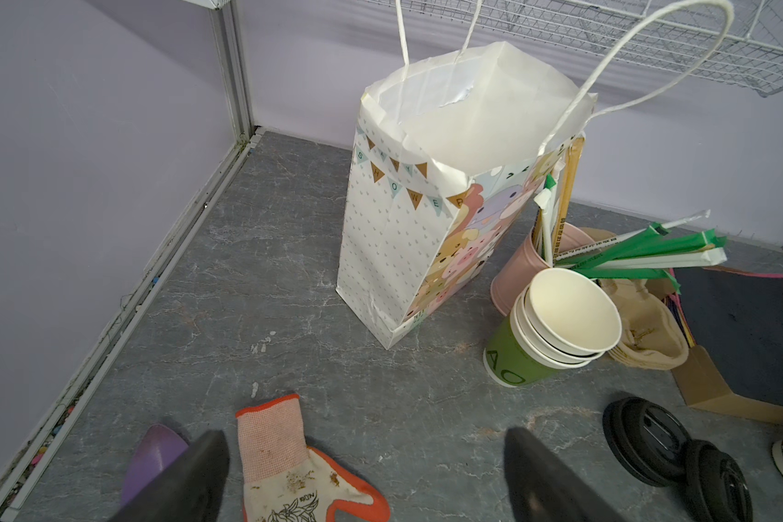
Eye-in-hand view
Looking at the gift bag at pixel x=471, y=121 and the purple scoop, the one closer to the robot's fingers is the purple scoop.
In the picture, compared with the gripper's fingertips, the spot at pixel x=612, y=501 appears lower.
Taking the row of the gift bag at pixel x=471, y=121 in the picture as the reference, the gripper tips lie below it.
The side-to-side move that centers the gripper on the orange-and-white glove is 60 mm to the left.
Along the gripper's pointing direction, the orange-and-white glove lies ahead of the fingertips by 121 mm.
